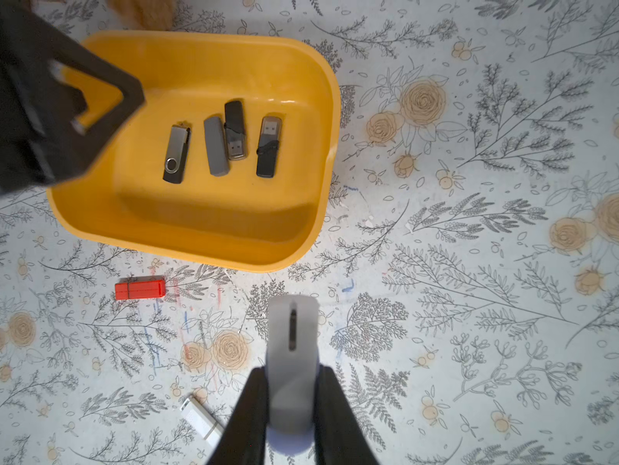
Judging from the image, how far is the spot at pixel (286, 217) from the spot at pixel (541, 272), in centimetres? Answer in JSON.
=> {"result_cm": 22.6}
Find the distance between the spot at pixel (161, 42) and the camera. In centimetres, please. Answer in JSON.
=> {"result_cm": 20.6}
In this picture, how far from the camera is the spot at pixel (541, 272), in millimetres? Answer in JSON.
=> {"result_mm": 237}
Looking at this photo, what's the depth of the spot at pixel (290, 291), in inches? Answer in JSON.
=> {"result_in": 10.1}
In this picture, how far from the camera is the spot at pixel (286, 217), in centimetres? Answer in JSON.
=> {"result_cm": 25.4}
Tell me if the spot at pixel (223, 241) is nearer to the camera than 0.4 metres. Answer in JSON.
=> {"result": true}
